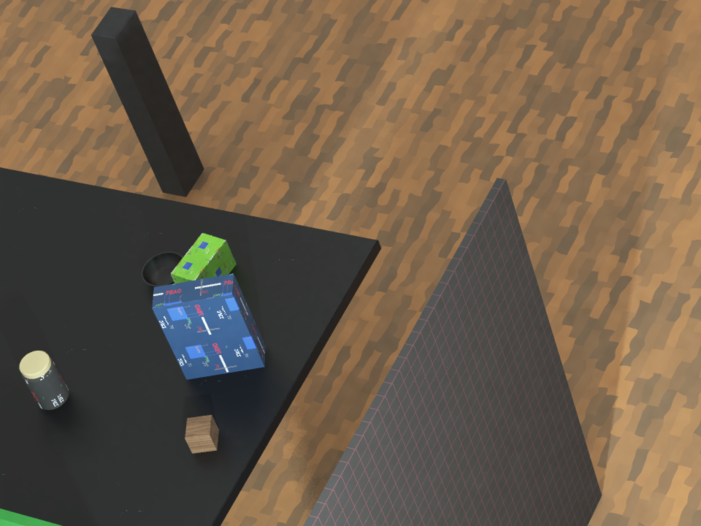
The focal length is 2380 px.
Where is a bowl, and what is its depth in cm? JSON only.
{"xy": [161, 269], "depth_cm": 508.4}
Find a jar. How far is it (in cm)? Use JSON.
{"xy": [44, 380], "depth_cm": 482.8}
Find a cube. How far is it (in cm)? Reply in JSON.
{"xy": [201, 434], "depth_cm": 467.9}
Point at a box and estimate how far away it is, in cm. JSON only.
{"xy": [204, 260], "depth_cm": 496.3}
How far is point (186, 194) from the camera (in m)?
6.389
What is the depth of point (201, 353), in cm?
479.5
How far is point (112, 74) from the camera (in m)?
6.101
